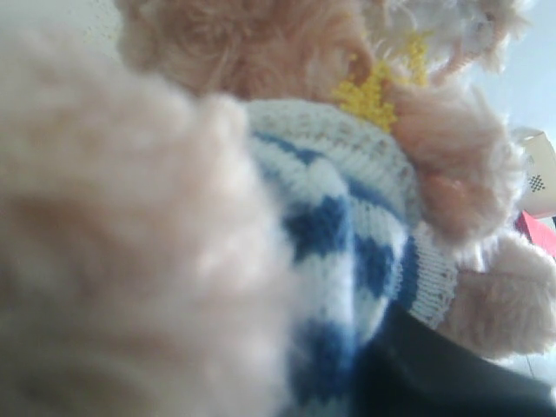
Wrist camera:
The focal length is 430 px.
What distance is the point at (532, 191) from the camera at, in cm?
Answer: 121.2 cm
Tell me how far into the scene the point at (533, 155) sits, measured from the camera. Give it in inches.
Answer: 48.3 in
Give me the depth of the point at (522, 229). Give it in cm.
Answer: 116.9 cm
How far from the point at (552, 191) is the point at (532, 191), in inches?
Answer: 2.1 in
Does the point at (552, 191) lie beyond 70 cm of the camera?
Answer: Yes
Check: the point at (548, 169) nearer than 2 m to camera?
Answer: Yes
